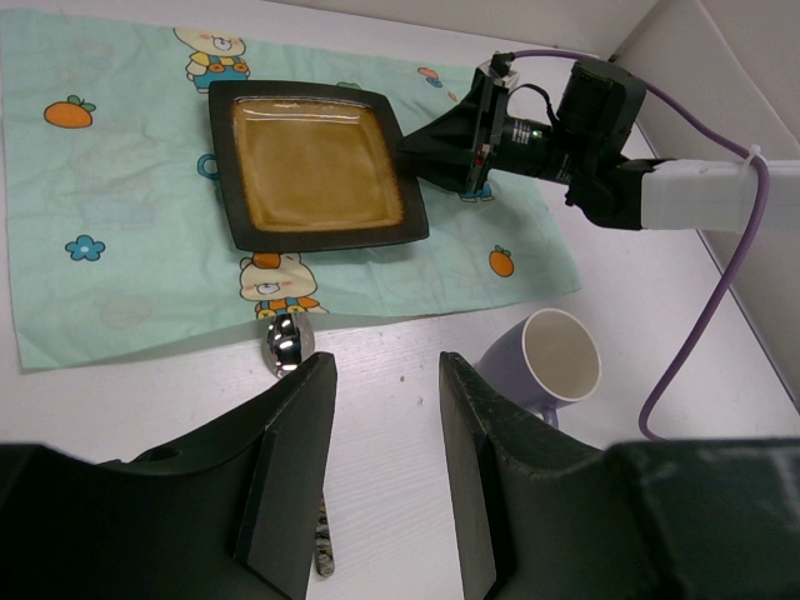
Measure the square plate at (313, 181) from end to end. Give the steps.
Physical span ≈ 18.9 cm
Endpoints: (217, 169), (396, 156)
Span in the image = √((396 - 217)² + (169 - 156)²) = 179 px
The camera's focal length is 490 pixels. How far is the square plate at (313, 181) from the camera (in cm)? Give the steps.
Distance from the camera = focal length · physical span / span in the image = 490 · 18.9 / 179 = 51.7 cm
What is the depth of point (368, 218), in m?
0.505
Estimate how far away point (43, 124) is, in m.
0.417
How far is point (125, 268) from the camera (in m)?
0.396
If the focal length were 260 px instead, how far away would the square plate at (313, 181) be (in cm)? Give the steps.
Distance from the camera = focal length · physical span / span in the image = 260 · 18.9 / 179 = 27.5 cm
